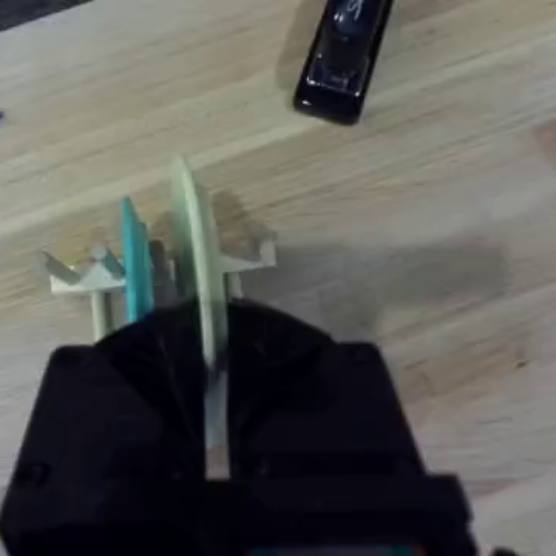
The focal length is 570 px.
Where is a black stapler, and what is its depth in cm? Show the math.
Pixel: (343, 61)
Edges: (311, 46), (375, 65)
Size in pixels = √((375 - 311)² + (65 - 46)²) = 67 px
Actual size ≈ 4.1 cm
Depth = focal length · actual size / size in pixels = 570 · 4.1 / 67 = 34.9 cm
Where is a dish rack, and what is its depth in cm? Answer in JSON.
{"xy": [81, 280], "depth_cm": 32.1}
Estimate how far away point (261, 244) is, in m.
0.32
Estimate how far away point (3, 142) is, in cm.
34.8
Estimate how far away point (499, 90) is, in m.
0.35
